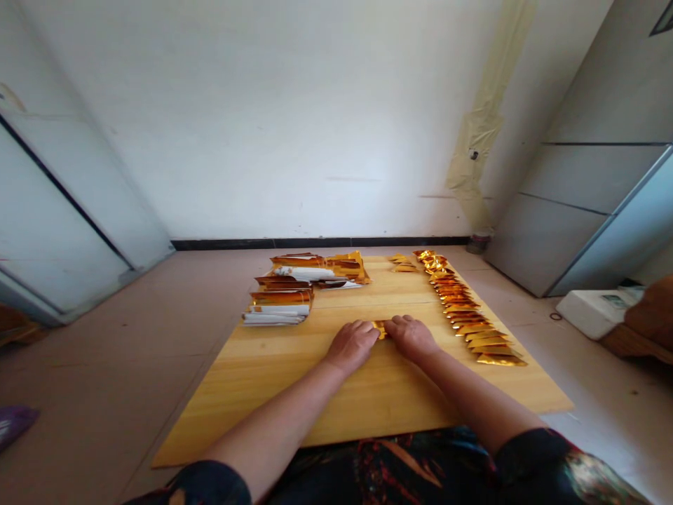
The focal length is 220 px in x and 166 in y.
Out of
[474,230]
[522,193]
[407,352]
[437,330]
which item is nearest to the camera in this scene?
[407,352]

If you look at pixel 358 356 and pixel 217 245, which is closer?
pixel 358 356

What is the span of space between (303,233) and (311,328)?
142.8 cm

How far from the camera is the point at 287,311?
1.602 ft

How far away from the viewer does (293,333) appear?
49.8 centimetres

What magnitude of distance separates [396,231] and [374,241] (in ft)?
0.82

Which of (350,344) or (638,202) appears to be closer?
(350,344)

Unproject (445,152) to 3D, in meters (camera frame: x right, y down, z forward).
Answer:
(0.767, -0.946, 1.422)

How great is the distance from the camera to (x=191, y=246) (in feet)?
6.66

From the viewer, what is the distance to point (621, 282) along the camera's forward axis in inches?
42.11

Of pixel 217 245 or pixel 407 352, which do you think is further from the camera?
pixel 217 245

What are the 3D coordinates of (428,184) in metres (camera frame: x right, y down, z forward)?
(0.697, -0.686, 1.567)

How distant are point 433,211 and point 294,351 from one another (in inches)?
65.18

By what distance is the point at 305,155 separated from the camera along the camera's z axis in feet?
5.19

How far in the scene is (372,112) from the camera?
1.38 m

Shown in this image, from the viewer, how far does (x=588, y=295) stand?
93.5cm

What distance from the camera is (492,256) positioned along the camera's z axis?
1541mm

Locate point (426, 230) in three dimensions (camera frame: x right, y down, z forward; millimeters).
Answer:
(780, -253, 1802)

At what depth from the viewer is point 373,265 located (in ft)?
2.40

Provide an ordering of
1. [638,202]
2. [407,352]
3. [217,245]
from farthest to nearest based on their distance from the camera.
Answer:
1. [217,245]
2. [638,202]
3. [407,352]

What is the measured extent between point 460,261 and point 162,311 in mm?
1972

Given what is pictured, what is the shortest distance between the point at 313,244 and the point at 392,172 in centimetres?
98.9

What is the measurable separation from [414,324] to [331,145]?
1622mm
